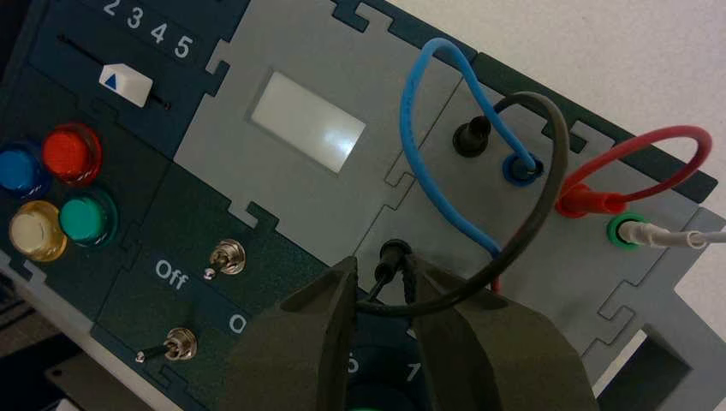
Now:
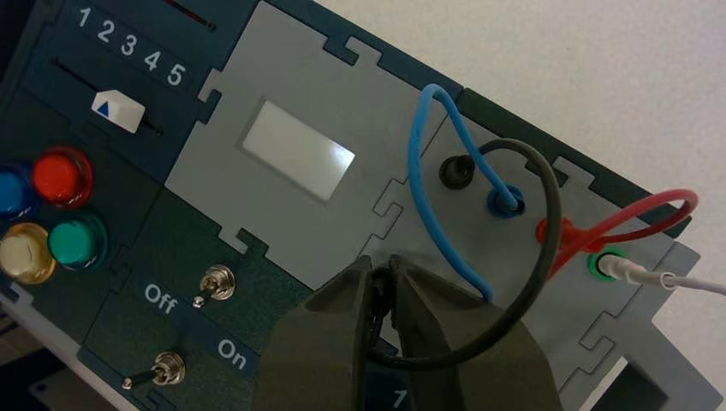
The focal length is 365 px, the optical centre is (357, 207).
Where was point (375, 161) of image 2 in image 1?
[387, 130]
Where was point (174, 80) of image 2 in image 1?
[181, 53]
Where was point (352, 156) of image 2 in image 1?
[363, 126]
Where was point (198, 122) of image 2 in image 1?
[206, 95]
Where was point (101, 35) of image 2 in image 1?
[107, 8]
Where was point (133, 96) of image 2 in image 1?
[140, 69]
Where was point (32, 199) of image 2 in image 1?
[42, 176]
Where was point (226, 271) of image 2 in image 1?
[236, 245]
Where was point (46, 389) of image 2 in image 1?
[61, 374]
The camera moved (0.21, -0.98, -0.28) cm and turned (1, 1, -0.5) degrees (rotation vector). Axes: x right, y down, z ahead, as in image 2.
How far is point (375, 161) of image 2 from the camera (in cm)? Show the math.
Same point in image 1: (387, 130)
Lens distortion: small
With the camera's turn undone = (387, 130) rotated by (-1, -1, 0.5) degrees = (381, 137)
Parallax in y = 137 - 161 = -24 px
Pixels from centre = 137 - 207 = -70 px
Depth = (focal length * move down - pixels from centre * move ahead) / parallax = (365 * (-0.98) - (-70) * (-0.28)) / (-24) = (-357.7 - 19.6) / (-24) = -377.3 / (-24) = 15.7 cm
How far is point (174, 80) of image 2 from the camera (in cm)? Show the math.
Same point in image 1: (181, 53)
Lens distortion: small
With the camera's turn undone = (181, 53) rotated by (-1, -1, 0.5) degrees = (176, 58)
Parallax in y = 58 - 80 = -22 px
Pixels from centre = 58 - 207 = -149 px
Depth = (focal length * move down - pixels from centre * move ahead) / parallax = (365 * (-0.98) - (-149) * (-0.28)) / (-22) = (-357.7 - 41.72) / (-22) = -399.42 / (-22) = 18.2 cm
